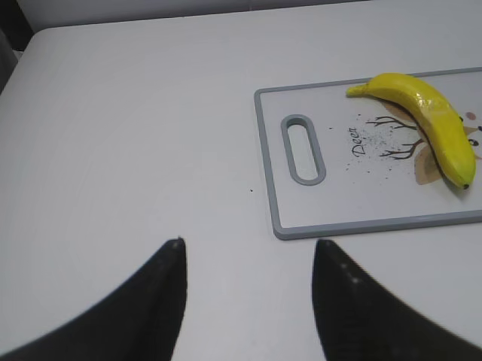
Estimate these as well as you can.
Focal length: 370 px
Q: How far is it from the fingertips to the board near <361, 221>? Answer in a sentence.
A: The gap between the jaw tips and the board near <361, 221> is about 276 millimetres.
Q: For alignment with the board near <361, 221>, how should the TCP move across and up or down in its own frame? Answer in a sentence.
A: Aligning the claw with the board near <361, 221> in the gripper frame takes 115 millimetres to the right and 106 millimetres down.
